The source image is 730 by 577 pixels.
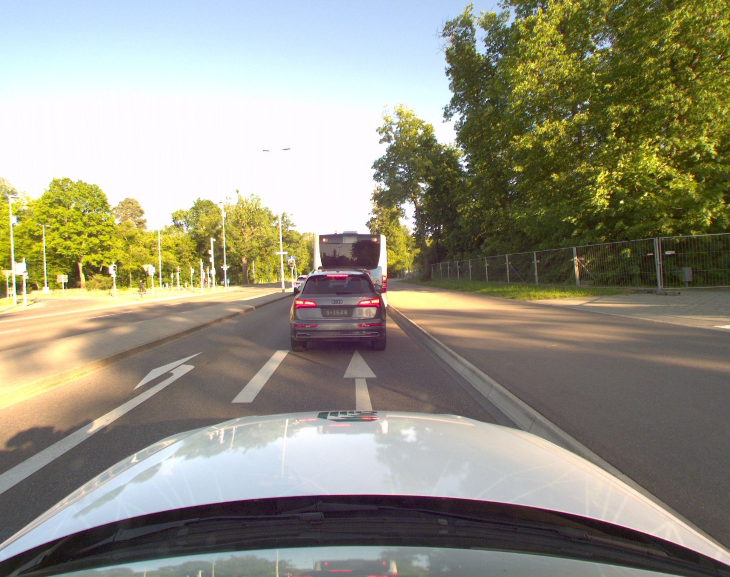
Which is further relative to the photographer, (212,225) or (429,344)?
(212,225)

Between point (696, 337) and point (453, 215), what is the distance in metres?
33.6

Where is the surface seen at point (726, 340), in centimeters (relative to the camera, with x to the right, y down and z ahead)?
(566, 80, 617)

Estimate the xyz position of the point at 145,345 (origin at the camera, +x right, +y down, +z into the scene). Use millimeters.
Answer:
(-4665, 1195, 7546)

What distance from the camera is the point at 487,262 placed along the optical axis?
28993 mm

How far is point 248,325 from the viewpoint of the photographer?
36.4 feet

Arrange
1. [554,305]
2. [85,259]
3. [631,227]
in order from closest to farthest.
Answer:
[554,305] < [631,227] < [85,259]

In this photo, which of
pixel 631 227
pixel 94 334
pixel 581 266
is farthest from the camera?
pixel 581 266

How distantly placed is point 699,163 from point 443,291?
1270 centimetres

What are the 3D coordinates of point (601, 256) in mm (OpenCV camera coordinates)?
(10918, -1523, 17683)

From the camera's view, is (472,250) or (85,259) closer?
(472,250)

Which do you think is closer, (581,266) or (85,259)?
(581,266)

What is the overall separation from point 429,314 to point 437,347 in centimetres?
443

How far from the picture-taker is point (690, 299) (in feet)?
37.6

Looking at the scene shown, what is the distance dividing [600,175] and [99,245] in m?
82.8

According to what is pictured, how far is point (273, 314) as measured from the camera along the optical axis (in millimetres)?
14010

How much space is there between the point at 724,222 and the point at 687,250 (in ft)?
4.69

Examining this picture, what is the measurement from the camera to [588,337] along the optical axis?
6.92m

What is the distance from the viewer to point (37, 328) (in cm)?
1131

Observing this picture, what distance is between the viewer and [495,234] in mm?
27998

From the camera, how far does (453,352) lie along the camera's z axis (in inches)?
250

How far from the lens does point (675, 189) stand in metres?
14.1

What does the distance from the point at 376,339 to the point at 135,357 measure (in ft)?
15.2
